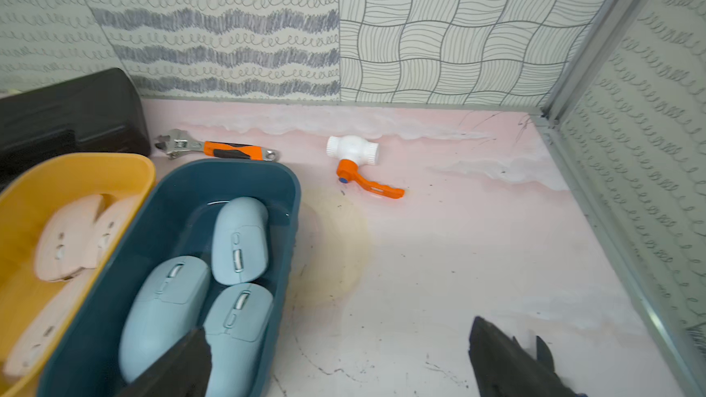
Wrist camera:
If I wanted my jaws lined up with the dark blue bin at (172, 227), how far would I slide sideways, in mm?
=> left by 196
What forward advance puts the fingertips level with the dark blue bin, in mm? Digits only.
=> 202
